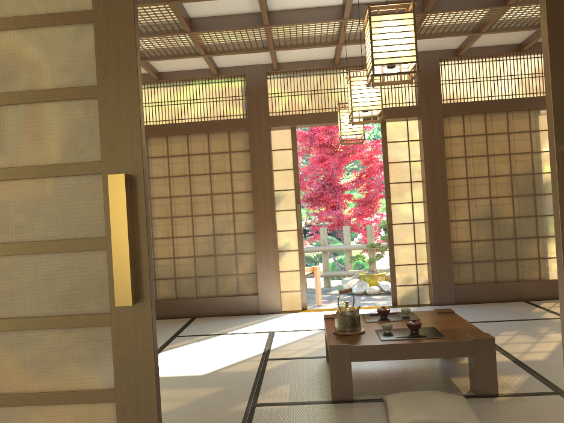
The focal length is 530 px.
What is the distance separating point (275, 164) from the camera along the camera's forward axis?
658cm

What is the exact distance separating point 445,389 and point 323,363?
40.5 inches

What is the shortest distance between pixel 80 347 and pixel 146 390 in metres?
0.19

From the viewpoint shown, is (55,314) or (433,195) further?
(433,195)

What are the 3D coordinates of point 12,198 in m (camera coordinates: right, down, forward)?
(-0.65, -0.03, 1.27)

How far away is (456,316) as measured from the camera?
3986 mm

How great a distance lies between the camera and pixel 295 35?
17.5 ft

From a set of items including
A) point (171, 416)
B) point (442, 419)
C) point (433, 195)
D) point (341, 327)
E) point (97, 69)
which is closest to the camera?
point (97, 69)

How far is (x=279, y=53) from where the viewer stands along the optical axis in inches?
237

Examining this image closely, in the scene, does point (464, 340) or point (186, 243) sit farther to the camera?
point (186, 243)

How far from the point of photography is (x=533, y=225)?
6.34m

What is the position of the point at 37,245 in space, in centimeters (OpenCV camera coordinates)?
(-58, 8, 126)

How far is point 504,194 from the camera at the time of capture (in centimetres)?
635

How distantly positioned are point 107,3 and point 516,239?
19.9 feet

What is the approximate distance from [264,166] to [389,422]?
3980 millimetres

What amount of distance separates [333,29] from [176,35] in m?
1.54

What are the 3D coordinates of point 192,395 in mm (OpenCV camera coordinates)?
(-598, 1231, 3571)

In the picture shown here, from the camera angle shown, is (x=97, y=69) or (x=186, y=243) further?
(x=186, y=243)

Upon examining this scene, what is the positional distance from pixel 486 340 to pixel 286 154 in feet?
12.6

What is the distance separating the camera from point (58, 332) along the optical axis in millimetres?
1262

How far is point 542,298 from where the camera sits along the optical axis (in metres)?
6.28

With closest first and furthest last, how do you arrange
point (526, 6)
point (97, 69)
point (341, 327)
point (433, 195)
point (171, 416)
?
1. point (97, 69)
2. point (171, 416)
3. point (341, 327)
4. point (526, 6)
5. point (433, 195)

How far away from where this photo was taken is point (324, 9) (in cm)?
484
